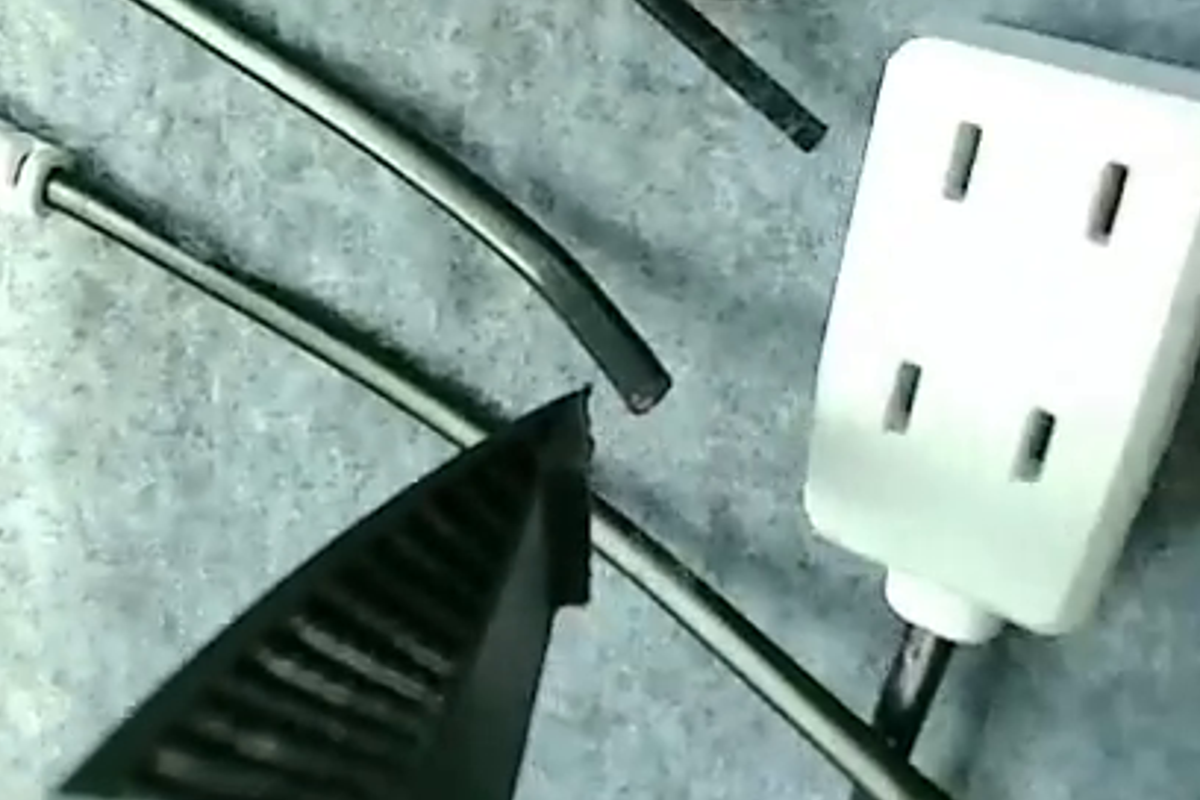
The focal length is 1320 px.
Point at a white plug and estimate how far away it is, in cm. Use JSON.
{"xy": [1054, 189], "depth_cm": 10.2}
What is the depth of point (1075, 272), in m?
0.103
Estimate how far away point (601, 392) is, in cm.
14.9
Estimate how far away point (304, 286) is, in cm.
15.8
